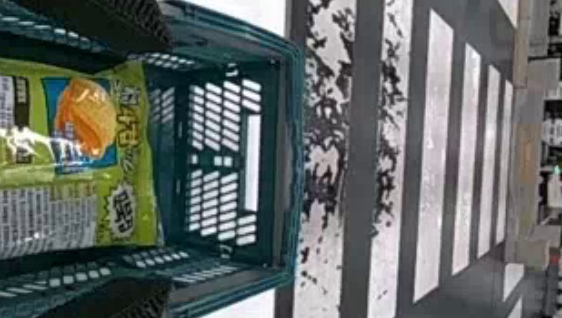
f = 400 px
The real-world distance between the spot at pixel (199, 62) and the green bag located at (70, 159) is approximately 142 millimetres.
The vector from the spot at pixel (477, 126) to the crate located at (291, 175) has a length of 4292 millimetres.
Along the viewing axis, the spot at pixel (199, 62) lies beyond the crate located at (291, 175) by 53 millimetres.
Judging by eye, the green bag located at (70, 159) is 306 millimetres from the camera.
